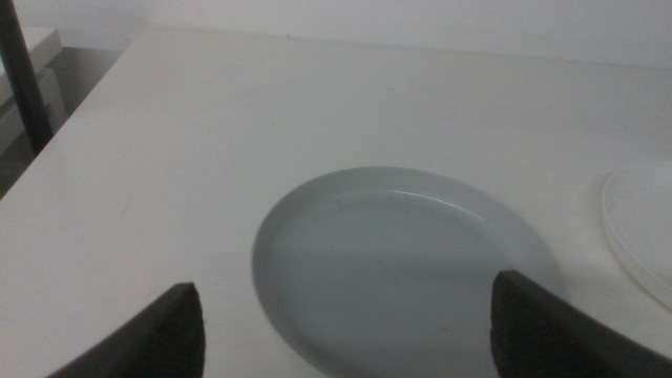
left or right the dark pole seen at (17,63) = left
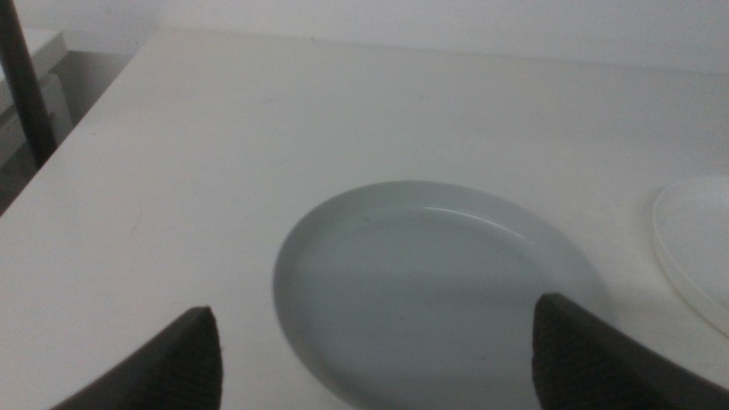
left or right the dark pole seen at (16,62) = left
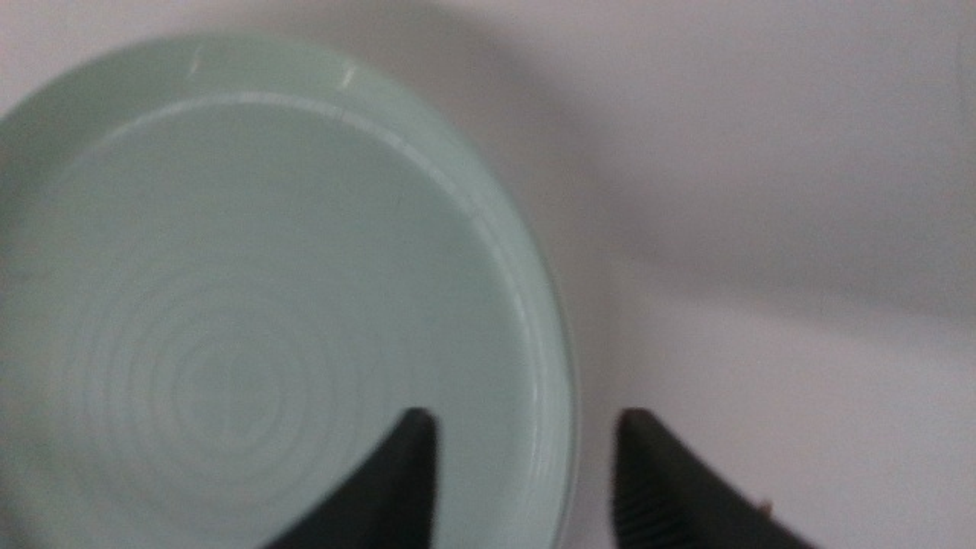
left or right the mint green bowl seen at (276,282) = left
